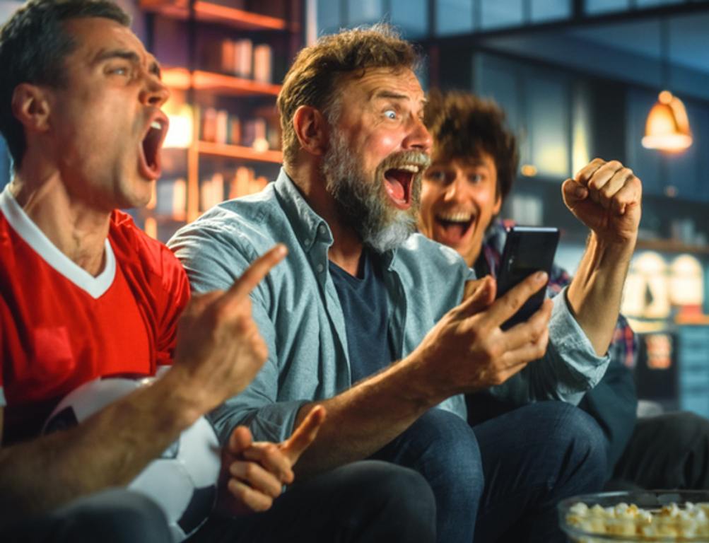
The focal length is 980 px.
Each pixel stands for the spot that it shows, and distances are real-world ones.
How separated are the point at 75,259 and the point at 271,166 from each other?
4.64 metres

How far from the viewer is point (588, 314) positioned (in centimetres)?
183

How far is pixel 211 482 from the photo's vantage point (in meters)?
1.20

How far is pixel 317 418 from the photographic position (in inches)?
47.1

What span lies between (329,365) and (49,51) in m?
0.68

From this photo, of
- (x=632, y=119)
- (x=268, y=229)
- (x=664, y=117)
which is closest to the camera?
(x=268, y=229)

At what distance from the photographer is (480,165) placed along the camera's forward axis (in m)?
2.52

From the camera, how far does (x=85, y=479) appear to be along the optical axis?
104 cm

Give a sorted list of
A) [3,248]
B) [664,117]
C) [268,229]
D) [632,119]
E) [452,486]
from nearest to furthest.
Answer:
[3,248]
[452,486]
[268,229]
[664,117]
[632,119]

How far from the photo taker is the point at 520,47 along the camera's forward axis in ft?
27.8

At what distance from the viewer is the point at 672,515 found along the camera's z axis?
1.26 m

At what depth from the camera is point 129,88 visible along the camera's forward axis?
1.31 metres

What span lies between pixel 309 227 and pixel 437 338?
517 millimetres

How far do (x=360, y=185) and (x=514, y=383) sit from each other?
0.50 metres

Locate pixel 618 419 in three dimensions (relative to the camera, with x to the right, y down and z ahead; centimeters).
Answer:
(56, 31, 206)

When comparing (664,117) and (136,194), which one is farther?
(664,117)

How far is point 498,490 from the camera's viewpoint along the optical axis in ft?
5.59

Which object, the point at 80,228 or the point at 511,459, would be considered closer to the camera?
the point at 80,228

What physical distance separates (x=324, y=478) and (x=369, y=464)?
2.6 inches

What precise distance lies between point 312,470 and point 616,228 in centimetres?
72

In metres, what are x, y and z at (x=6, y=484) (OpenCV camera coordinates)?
(-0.37, 0.22, 1.03)

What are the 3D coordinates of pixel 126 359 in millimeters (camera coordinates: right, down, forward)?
(-300, 116, 1288)

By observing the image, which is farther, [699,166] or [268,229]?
[699,166]
